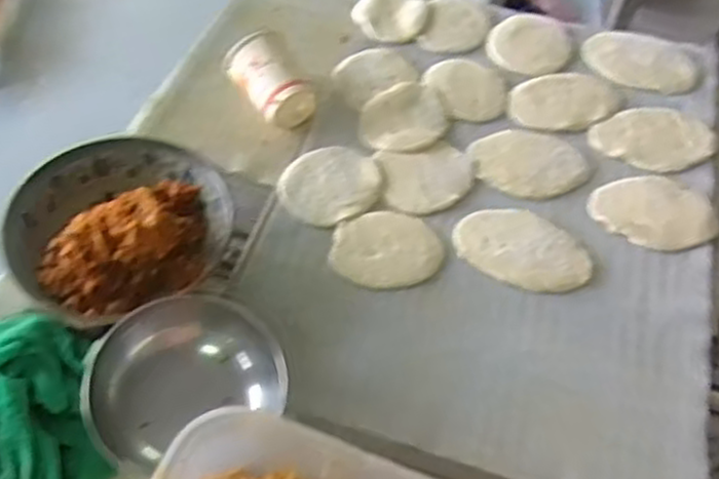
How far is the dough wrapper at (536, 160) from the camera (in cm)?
79.2
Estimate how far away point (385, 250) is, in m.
0.719
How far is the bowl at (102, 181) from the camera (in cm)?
69.8
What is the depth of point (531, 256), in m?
0.718
